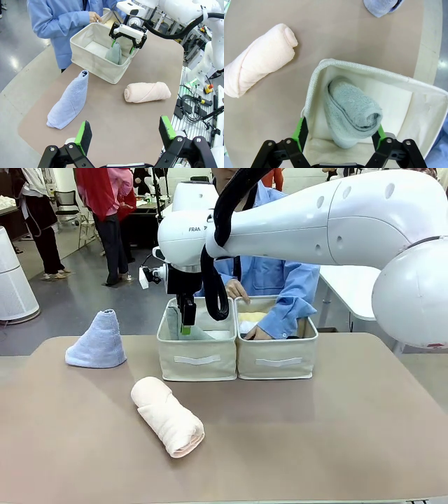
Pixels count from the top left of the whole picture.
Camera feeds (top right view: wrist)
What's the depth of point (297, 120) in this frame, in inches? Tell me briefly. From the lens, point (297, 120) is about 12.7 inches away.
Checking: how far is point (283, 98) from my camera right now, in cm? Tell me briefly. Point (283, 98) appears at a camera distance of 30.6 centimetres.
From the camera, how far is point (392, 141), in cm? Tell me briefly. Measured from the camera, point (392, 141) is 9.0 centimetres away.
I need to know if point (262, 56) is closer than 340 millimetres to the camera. yes
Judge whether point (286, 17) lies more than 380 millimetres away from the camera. no
